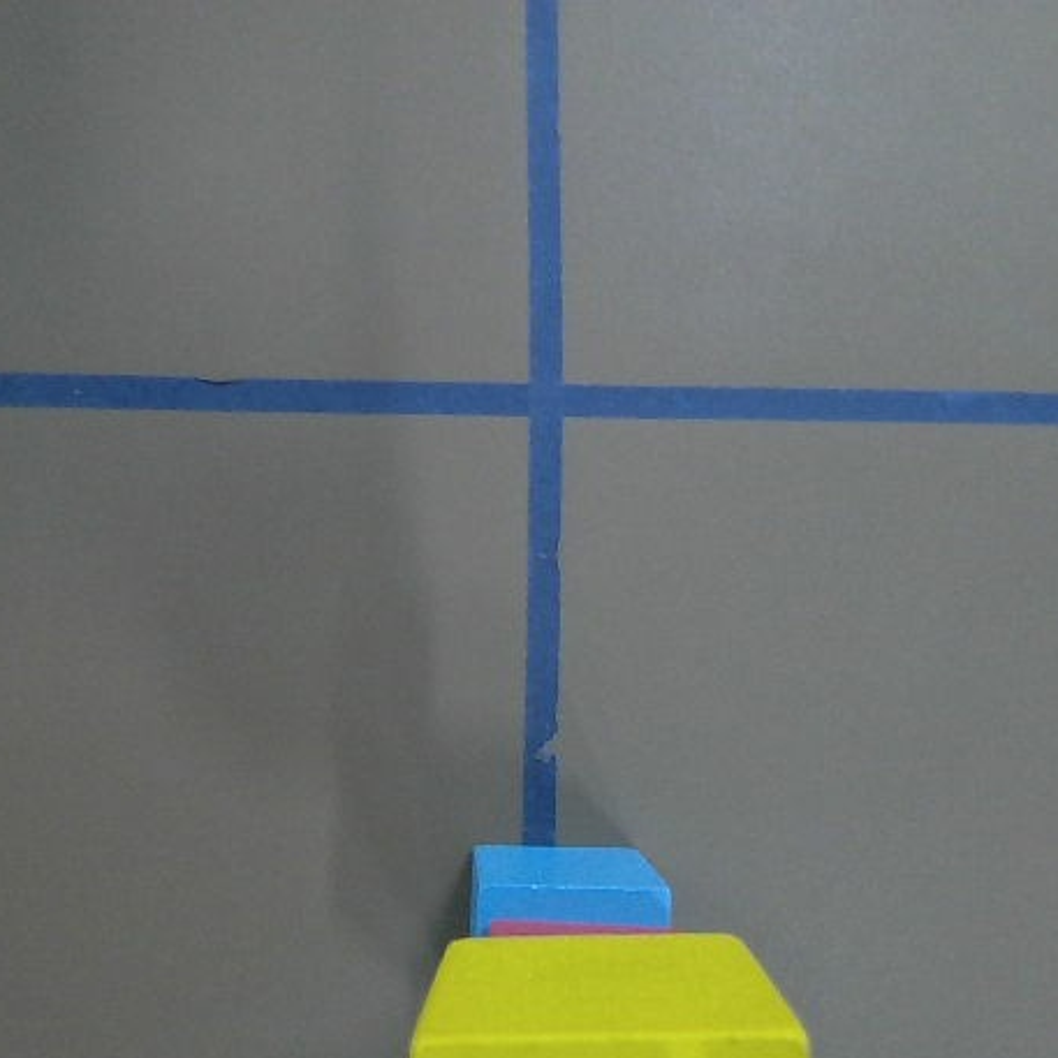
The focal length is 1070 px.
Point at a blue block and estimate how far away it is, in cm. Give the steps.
Pixel: (519, 880)
Endpoints: (473, 890), (670, 890)
Size in pixels = 670 − 473 = 197 px
True size ≈ 4.8 cm
Distance from the camera = focal length × true size ÷ size in pixels = 1070 × 4.8 ÷ 197 = 26.1 cm
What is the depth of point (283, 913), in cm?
30.6
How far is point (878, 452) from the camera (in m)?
0.323
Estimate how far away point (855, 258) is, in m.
0.324
